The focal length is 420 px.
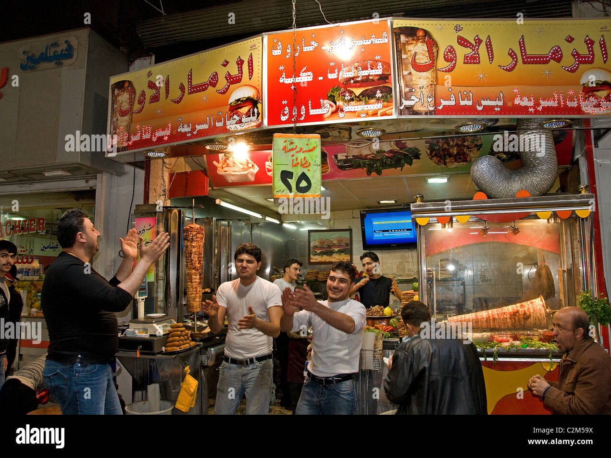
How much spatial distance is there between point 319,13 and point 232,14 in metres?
1.49

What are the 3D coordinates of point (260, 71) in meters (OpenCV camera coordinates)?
(-0.56, -1.97, 5.23)

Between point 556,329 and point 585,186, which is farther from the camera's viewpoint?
point 585,186

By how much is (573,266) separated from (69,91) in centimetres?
806

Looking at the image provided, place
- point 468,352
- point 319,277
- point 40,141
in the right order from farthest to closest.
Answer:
point 319,277
point 40,141
point 468,352

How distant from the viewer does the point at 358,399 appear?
515 cm

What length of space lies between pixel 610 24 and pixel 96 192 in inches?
316

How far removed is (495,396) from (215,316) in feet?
11.3

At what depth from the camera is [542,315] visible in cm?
554

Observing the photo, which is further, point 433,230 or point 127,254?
point 433,230

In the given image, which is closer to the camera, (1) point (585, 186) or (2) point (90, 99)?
(1) point (585, 186)

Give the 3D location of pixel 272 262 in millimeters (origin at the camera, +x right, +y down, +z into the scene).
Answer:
(-883, 896, 11169)

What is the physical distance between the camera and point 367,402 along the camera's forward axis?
17.0 feet

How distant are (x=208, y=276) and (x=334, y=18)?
5.14 meters

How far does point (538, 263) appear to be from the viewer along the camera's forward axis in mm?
5822

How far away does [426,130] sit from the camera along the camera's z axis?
548 centimetres

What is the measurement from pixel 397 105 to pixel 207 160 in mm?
3475

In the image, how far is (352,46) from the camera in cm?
505

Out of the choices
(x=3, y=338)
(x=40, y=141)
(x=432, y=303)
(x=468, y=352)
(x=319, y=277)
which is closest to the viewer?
(x=468, y=352)

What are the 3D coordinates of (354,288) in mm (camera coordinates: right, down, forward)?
(827, 1006, 7088)

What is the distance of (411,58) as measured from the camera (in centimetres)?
496

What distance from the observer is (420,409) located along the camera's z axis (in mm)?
3245

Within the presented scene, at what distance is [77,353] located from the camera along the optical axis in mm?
3317
